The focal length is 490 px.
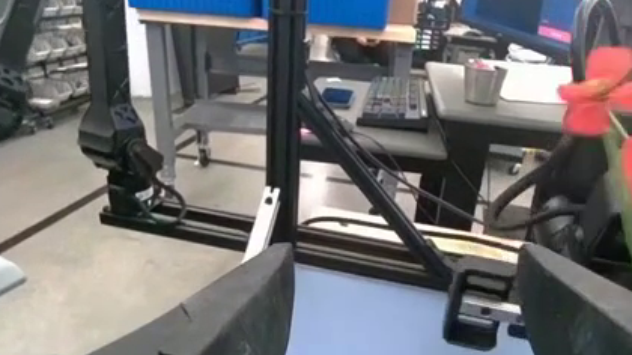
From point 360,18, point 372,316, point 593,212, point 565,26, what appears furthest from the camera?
point 360,18

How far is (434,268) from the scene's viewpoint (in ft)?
2.028

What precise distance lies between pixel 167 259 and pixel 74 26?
96.19 inches

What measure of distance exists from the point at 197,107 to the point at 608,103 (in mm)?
2882

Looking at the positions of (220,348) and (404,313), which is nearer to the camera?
(220,348)

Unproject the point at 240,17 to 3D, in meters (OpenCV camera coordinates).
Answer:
(-0.315, -0.678, 2.106)

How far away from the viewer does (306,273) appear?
643 mm

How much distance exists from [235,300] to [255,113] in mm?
2929

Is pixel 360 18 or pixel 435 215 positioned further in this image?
pixel 360 18

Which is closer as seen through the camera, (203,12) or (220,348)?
(220,348)

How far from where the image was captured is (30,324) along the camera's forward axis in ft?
5.893

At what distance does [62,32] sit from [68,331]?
2.685 m

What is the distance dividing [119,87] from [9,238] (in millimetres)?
1993

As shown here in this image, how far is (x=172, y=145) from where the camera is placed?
251.7 centimetres

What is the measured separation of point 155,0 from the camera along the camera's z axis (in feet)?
6.850

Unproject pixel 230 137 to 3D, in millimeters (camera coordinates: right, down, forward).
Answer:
(-599, -285, 3574)

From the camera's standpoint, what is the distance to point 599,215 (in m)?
0.271

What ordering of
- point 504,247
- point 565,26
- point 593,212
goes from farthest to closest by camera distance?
point 565,26, point 504,247, point 593,212

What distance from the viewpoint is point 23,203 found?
8.513 feet

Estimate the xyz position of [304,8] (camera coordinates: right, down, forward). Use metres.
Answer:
(-0.011, -0.191, 0.554)

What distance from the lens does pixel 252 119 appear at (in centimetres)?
287.6

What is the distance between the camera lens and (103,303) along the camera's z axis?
1.908 metres

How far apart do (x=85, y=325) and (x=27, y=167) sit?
160.7 cm
